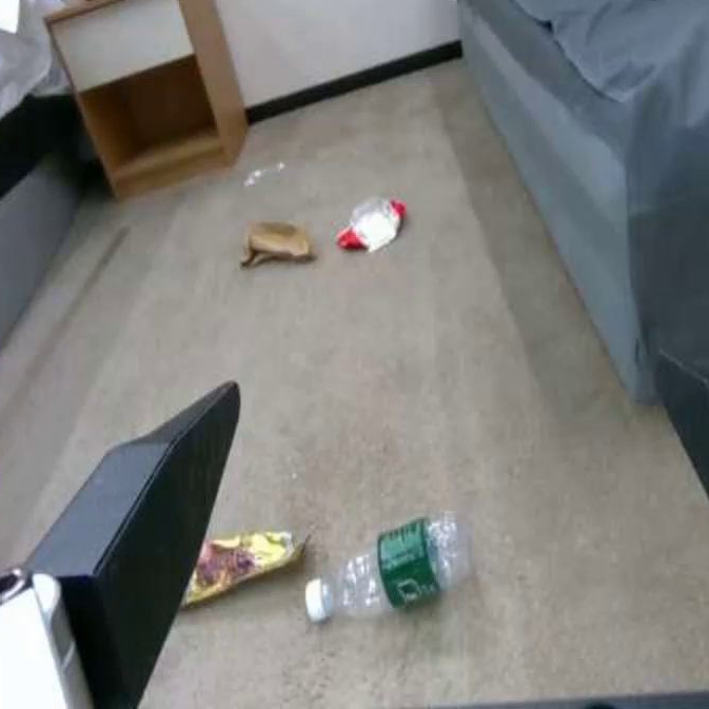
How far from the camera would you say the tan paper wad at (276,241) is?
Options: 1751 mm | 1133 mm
1133 mm

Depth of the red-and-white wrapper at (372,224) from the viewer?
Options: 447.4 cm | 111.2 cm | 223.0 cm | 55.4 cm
111.2 cm

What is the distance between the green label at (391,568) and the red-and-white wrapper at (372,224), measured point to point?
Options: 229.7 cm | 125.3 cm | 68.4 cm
68.4 cm

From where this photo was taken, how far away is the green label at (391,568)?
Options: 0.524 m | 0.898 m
0.524 m

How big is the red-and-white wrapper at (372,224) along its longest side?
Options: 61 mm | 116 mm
116 mm

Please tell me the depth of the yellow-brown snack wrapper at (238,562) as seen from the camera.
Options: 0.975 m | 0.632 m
0.632 m

